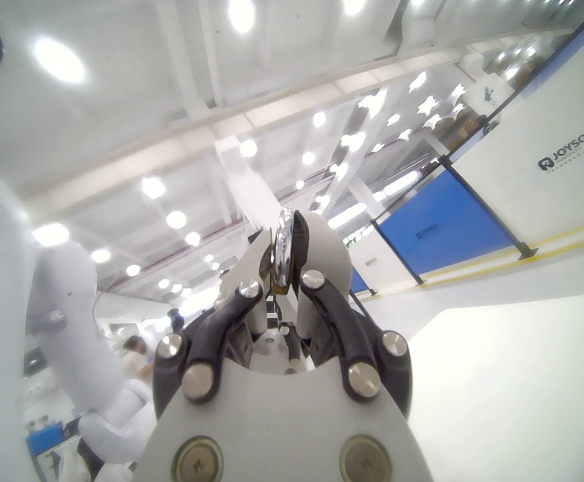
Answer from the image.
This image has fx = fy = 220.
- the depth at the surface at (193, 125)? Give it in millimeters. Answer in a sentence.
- In camera coordinates, the surface at (193, 125) has a depth of 2525 millimeters.
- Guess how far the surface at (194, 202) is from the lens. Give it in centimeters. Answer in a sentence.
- The distance between the lens and the surface at (194, 202) is 374.9 centimeters.
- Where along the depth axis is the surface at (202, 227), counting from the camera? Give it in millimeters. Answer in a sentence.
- The estimated depth of the surface at (202, 227) from the camera is 4475 millimeters.
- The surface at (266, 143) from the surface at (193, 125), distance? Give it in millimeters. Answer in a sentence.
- As the crow flies, the surface at (266, 143) to the surface at (193, 125) is 1182 millimeters.
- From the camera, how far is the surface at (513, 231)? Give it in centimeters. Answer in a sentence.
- The surface at (513, 231) has a depth from the camera of 187.3 centimeters.
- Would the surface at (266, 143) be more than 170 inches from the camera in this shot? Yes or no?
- no
